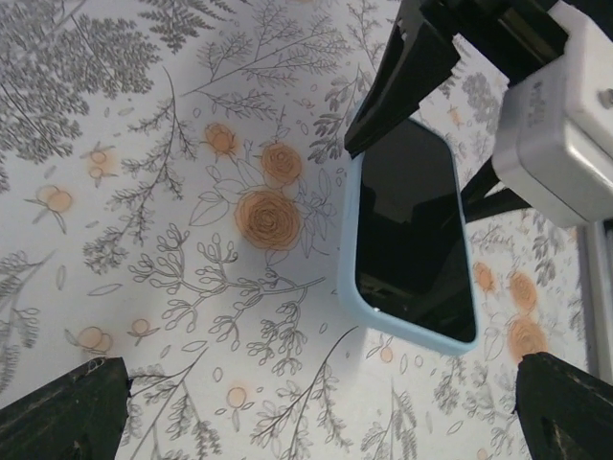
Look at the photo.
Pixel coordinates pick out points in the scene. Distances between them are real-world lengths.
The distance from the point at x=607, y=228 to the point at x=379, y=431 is 31.7 centimeters.
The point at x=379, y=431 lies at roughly 21.7 centimeters from the camera.
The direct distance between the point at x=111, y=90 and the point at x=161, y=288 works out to 11.5 centimeters.
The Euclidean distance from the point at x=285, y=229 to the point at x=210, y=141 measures 6.8 centimeters.
